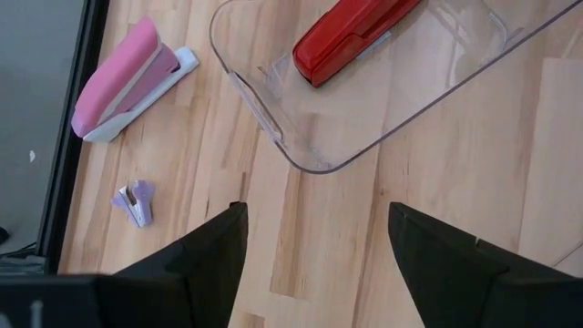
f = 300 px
What's the along-axis gap between the gripper tips and the red stapler? (Unit: cm) Digits only.
Answer: 20.3
how much to nudge the hand left or right for the red stapler
(Unit: cm) Digits only. Count left as positive.
Answer: -4.8
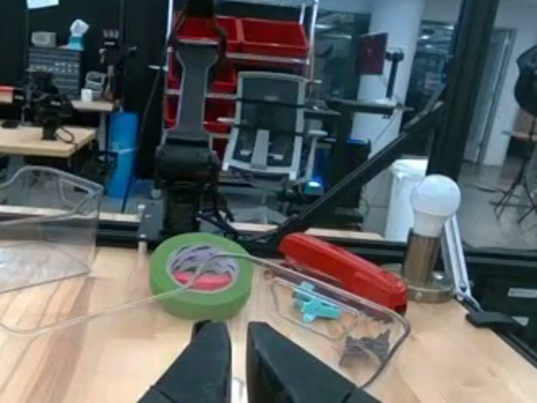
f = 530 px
What's the along-axis gap between the gripper tips and the green tape roll? (Unit: cm) Digits only.
Answer: 39.7
